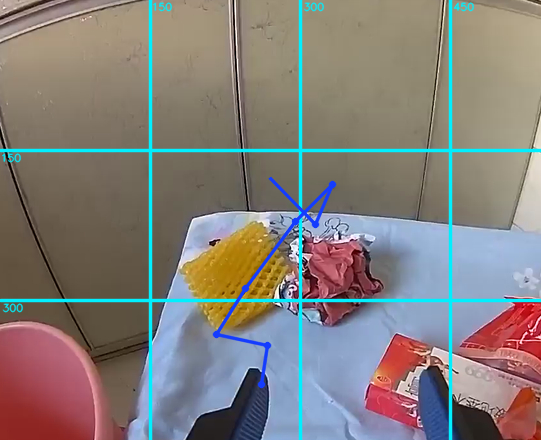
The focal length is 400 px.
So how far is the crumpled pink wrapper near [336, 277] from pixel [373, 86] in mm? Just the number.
554
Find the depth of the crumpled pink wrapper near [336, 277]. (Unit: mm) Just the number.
240
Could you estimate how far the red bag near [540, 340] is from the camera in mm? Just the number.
166
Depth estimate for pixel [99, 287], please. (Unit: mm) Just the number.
716
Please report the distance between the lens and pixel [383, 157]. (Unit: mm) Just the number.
778
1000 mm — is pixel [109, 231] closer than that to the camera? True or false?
true
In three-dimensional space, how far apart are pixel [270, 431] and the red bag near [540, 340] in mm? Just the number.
155
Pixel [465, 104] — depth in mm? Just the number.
772
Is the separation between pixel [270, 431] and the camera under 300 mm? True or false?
true
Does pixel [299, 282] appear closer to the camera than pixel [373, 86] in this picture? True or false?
true
